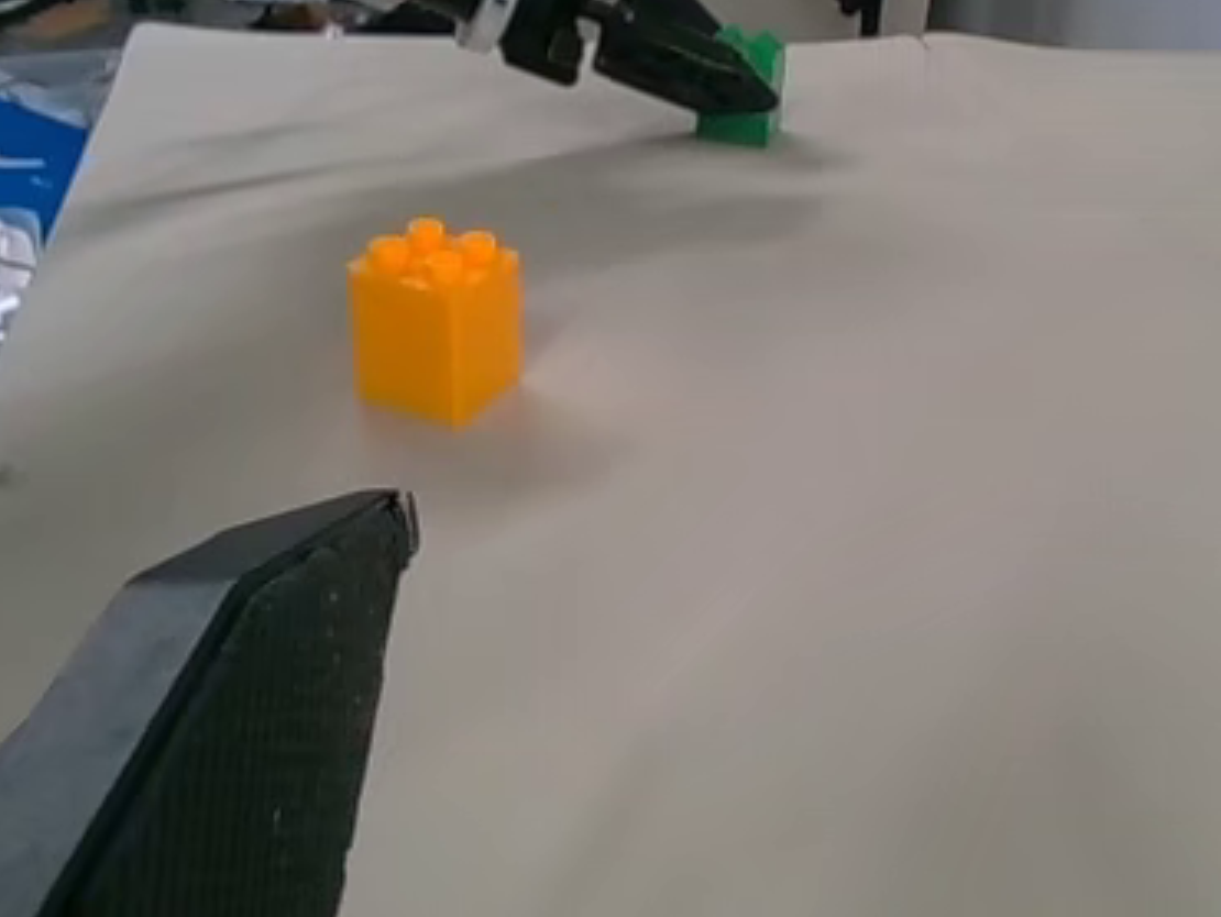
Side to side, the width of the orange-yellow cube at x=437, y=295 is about 0.044 m.
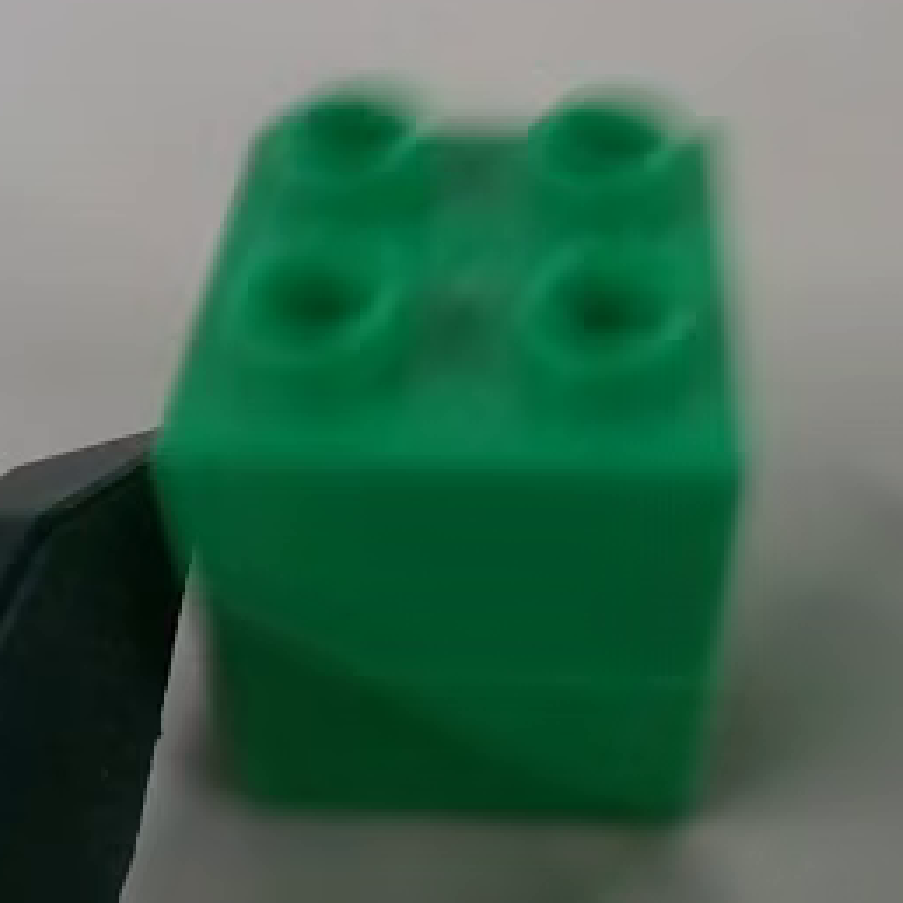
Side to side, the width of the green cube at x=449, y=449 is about 0.032 m.
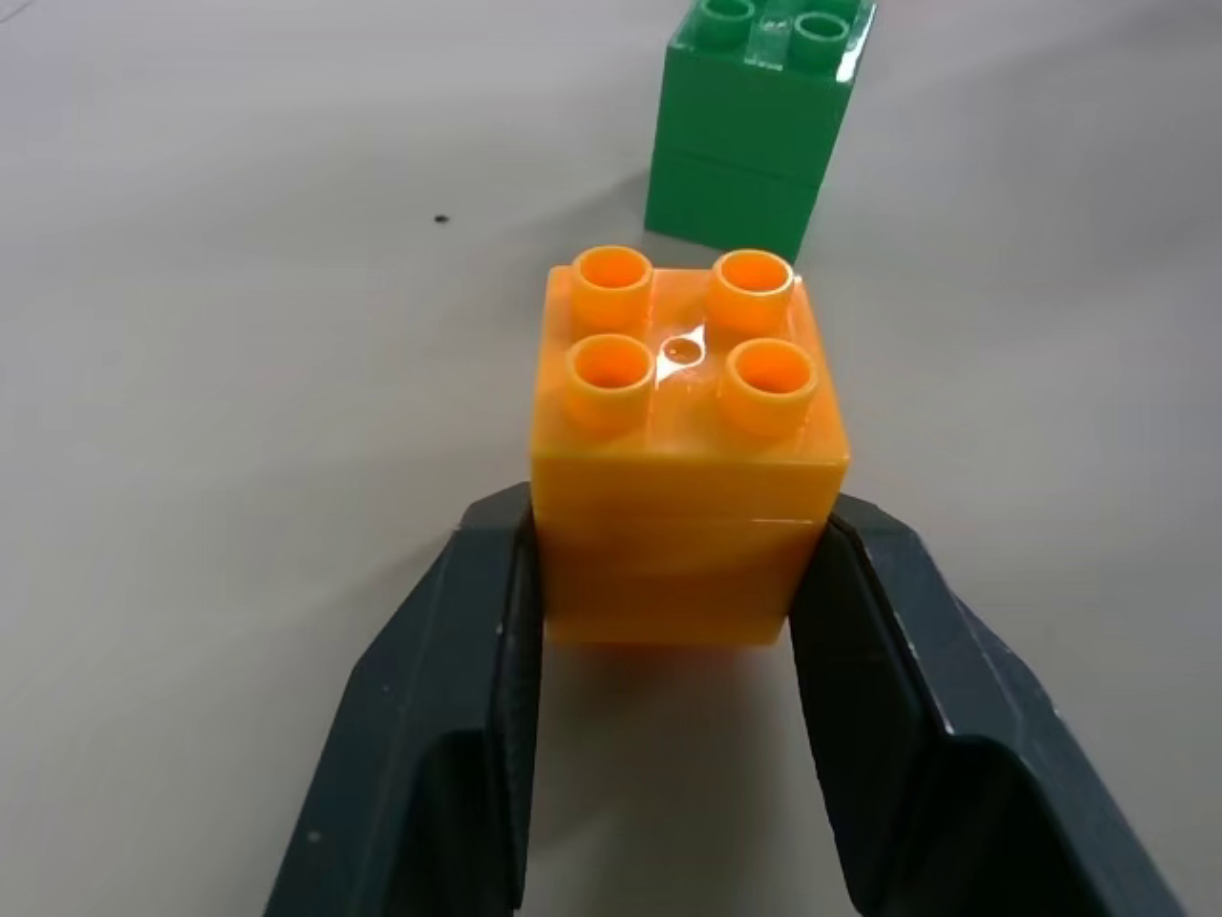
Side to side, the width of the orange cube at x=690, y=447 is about 0.032 m.
